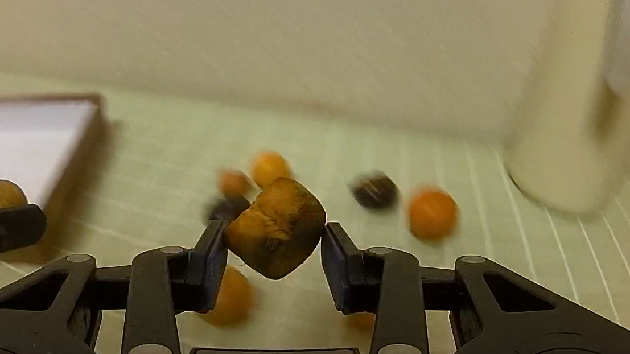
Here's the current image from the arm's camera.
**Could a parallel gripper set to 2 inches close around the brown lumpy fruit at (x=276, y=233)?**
yes

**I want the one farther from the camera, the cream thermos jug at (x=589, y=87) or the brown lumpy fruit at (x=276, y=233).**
cream thermos jug

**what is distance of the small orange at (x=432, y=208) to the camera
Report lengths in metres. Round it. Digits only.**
0.31

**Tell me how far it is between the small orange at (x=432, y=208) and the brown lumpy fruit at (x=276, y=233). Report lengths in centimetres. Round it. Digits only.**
22

